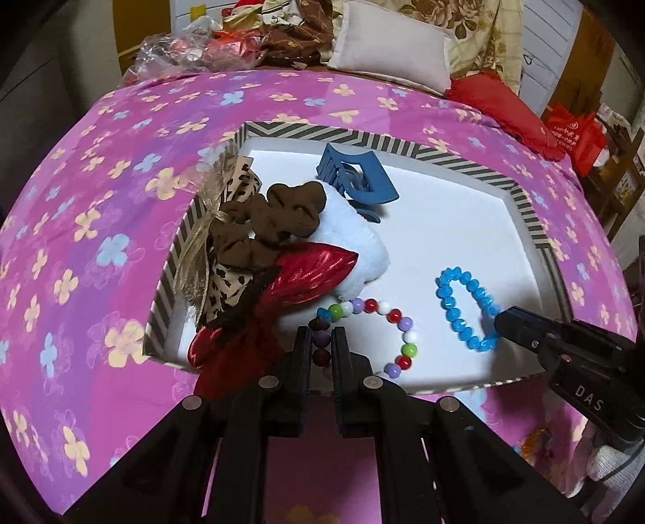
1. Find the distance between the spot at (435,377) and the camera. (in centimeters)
14.3 centimeters
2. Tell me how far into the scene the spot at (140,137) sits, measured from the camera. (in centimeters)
25.6 centimeters
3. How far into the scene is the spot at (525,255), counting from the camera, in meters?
0.211 meters
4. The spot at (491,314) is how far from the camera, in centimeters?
16.5 centimeters
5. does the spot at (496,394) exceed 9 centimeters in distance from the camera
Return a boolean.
true
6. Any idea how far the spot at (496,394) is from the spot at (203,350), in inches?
7.9 inches
